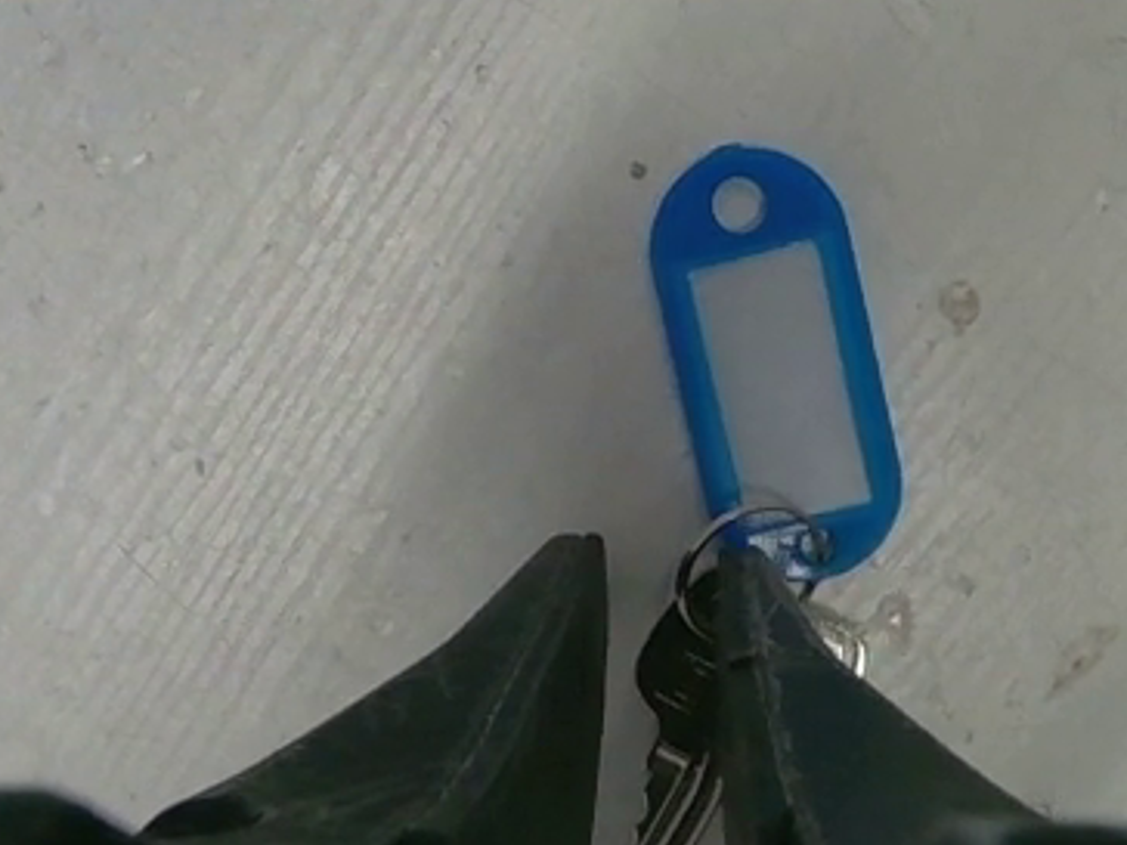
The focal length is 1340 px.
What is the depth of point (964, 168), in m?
0.150
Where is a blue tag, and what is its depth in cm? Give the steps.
Position in the image: (753, 258)
Opposite edges: (728, 145), (822, 578)
Span in pixels = √((822 − 728)² + (578 − 145)²) = 443 px
Actual span ≈ 4.9 cm
Depth = focal length × actual span ÷ span in pixels = 1340 × 4.9 ÷ 443 = 14.8 cm
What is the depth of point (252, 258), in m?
0.145
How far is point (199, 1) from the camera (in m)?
0.141
